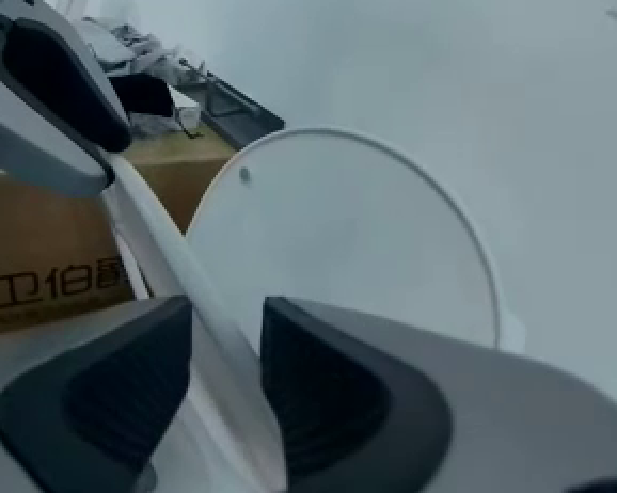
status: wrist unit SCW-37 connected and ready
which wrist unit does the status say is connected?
it's wrist unit SCW-37.
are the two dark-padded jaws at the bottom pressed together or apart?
they're apart, with a gap between them.
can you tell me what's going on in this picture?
a gripper with dark pads is in front of a pale round object with a rim, with a cardboard box and some clutter off to the left.
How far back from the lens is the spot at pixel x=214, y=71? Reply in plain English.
It's 67.4 cm away.
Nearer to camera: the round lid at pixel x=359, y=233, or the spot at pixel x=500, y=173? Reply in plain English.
The round lid at pixel x=359, y=233 is nearer the lens.
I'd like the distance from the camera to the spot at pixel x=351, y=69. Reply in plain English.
Looks like 47.8 cm.
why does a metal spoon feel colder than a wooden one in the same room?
metal conducts heat away from your hand faster than wood does.
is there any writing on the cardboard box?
yes, dark chinese characters
